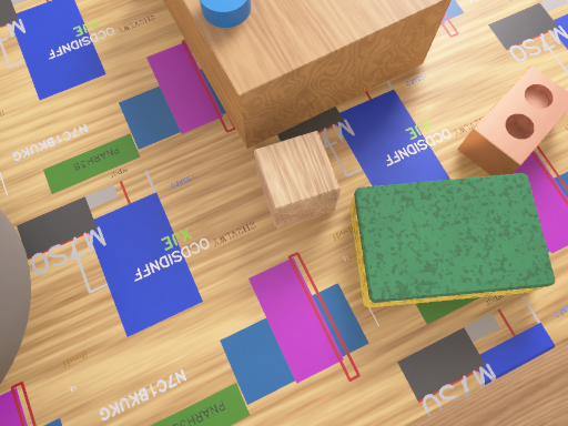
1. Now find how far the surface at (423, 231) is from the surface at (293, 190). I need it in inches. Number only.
3.1
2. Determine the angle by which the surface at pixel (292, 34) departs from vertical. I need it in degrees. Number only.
90
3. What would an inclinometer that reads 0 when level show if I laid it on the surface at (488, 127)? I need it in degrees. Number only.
0
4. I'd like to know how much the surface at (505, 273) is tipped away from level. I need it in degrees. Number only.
0
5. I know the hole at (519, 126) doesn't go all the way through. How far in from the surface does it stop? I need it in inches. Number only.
0.5
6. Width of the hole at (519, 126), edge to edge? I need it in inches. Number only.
0.7
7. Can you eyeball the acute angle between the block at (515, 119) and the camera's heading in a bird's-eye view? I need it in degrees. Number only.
44
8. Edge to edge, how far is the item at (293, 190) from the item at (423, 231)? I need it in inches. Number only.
0.4
